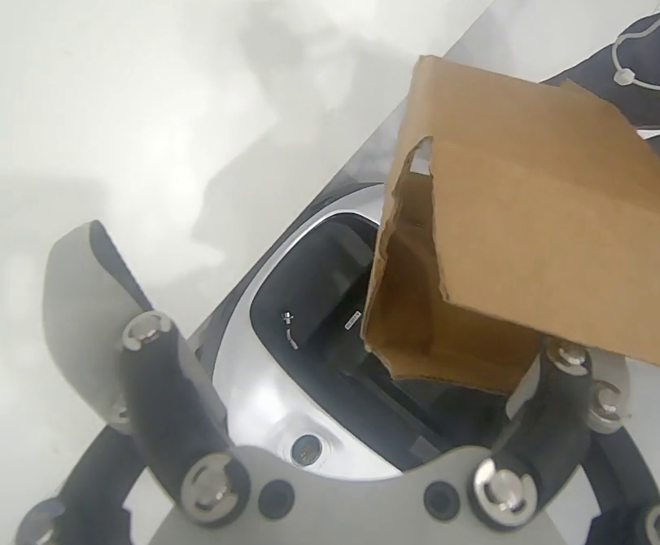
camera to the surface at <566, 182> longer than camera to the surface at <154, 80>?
No.
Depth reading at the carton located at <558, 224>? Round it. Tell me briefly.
It's about 0.08 m away.
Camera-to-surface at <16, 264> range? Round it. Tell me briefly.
Depth: 0.21 m.
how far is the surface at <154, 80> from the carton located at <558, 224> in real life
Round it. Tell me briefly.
Looks like 0.23 m.
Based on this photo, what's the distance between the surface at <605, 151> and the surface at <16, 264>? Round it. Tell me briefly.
I'd say 0.27 m.
